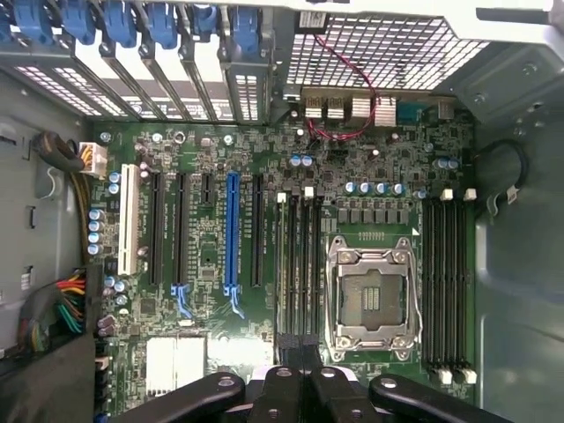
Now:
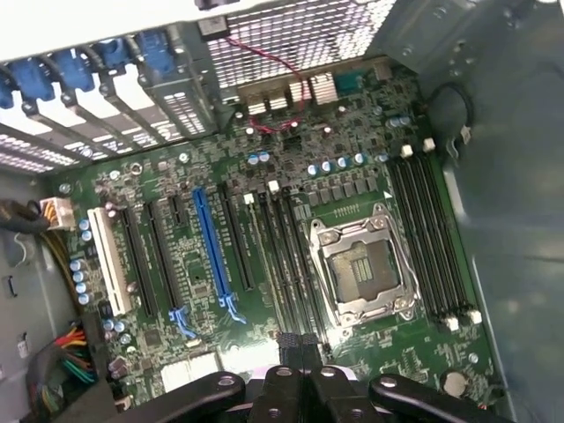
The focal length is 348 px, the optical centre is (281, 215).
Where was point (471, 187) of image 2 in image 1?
[502, 248]
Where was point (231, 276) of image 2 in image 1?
[241, 268]
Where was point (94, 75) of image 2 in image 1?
[178, 35]
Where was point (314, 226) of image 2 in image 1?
[335, 242]
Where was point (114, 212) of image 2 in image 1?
[146, 174]
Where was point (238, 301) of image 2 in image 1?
[241, 295]
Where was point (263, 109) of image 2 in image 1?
[319, 115]
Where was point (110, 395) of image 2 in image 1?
[93, 351]
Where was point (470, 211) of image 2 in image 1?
[493, 270]
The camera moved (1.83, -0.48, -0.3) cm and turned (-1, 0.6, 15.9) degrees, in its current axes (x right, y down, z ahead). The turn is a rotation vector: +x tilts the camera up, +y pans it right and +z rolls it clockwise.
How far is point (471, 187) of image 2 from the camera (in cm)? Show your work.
In image 1: (502, 248)
Lens distortion: small
With the camera's turn undone = (502, 248) rotated by (1, -0.6, -15.9) degrees = (497, 181)
Shift in x = 497 - 471 = 26 px
Pixels from centre = 497 - 281 = 216 px
Depth = (focal length * move right - pixels from centre * move ahead) / shift = (348 * 1.83 - 216 * (-0.3)) / 26 = (636.84 - (-64.8)) / 26 = 701.64 / 26 = 27.0 cm
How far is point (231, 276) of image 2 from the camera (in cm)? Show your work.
In image 1: (241, 268)
Lens distortion: small
With the camera's turn undone = (241, 268) rotated by (1, -0.6, -15.9) degrees = (253, 271)
Shift in x = 253 - 231 = 22 px
Pixels from centre = 253 - 281 = -28 px
Depth = (focal length * move right - pixels from centre * move ahead) / shift = (348 * 1.83 - (-28) * (-0.3)) / 22 = (636.84 - 8.4) / 22 = 628.44 / 22 = 28.6 cm
